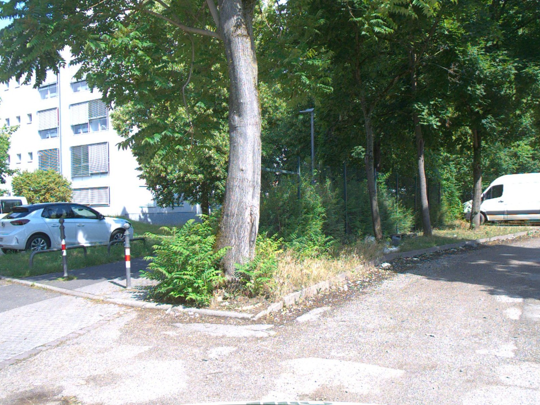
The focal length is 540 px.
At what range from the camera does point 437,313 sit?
717 centimetres

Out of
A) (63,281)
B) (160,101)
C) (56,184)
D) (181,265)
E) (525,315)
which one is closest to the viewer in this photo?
(525,315)

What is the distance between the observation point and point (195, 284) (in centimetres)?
768

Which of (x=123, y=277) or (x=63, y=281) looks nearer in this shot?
(x=63, y=281)

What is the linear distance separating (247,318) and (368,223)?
27.0 ft

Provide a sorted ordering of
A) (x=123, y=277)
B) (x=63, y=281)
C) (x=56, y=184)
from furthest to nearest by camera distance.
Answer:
(x=56, y=184) > (x=123, y=277) > (x=63, y=281)

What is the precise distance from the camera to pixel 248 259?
25.6 ft

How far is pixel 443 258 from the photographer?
42.8 feet

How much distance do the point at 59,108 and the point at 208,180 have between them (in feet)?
83.0

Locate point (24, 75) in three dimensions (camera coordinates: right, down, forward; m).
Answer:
(-4.15, -2.05, 9.12)

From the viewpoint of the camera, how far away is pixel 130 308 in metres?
7.67

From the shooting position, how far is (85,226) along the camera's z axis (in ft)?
52.3

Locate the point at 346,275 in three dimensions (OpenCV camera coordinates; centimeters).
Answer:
(140, 129, 1007)

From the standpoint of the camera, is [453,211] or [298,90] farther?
[453,211]

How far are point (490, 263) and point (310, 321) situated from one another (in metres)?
6.75

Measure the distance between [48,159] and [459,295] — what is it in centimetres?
4146

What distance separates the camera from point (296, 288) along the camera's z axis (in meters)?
8.05

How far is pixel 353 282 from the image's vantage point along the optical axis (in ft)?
31.6

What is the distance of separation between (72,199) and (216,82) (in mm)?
30177

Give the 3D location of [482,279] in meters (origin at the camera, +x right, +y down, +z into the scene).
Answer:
(3.82, 1.32, 9.86)

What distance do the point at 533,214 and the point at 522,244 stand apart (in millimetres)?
13503

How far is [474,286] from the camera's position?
9150mm

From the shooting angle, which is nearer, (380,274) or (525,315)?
(525,315)
